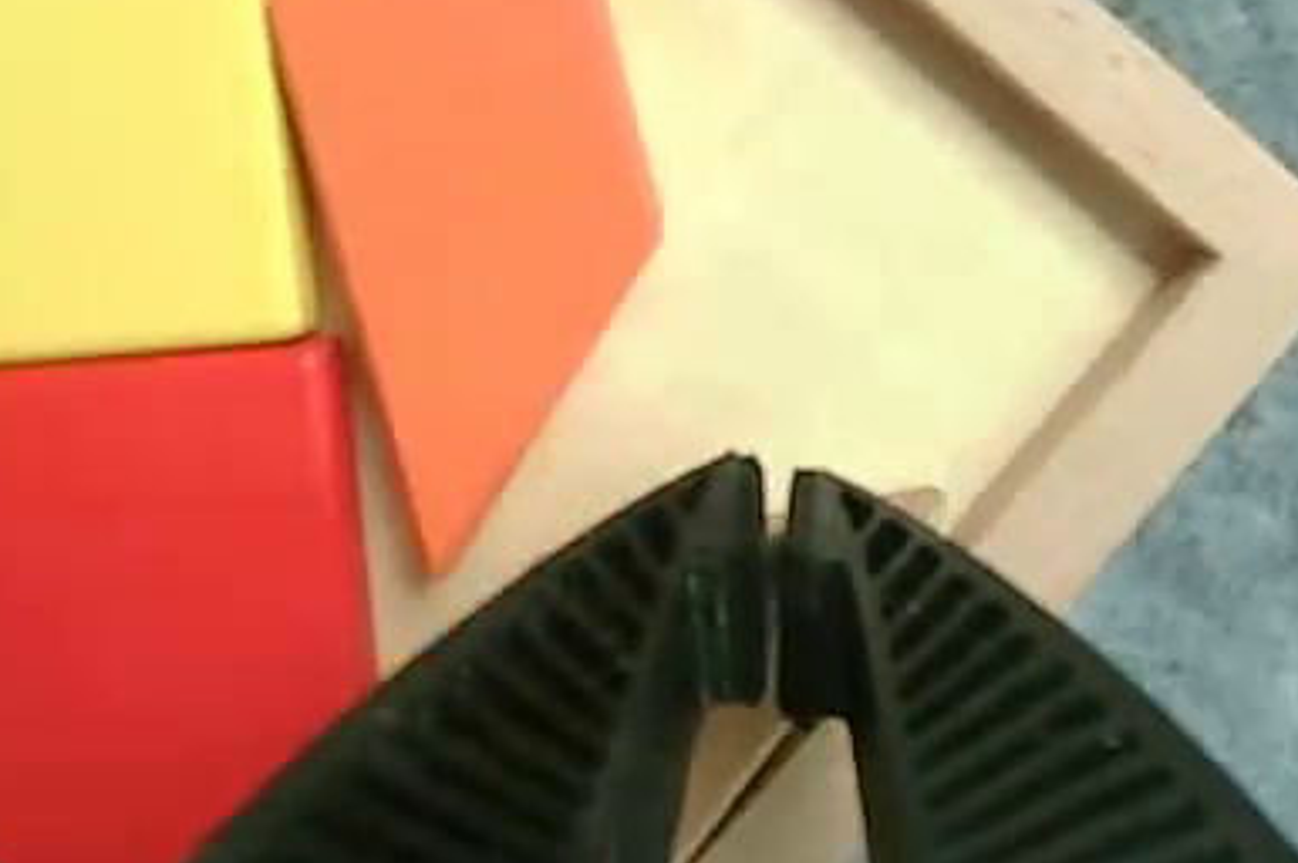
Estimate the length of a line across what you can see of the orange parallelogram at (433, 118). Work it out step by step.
True size ≈ 2.5 cm
Endpoints: (301, 152), (622, 70)
Size in pixels = sqrt((622 - 301)^2 + (152 - 70)^2) = 331 px
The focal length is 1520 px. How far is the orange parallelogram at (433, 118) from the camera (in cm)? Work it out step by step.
Depth = focal length * true size / size in pixels = 1520 * 2.5 / 331 = 11.5 cm
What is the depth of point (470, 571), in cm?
12.9
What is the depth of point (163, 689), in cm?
12.0
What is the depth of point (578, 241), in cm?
12.0
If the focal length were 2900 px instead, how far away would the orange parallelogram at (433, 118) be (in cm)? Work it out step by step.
Depth = focal length * true size / size in pixels = 2900 * 2.5 / 331 = 21.9 cm
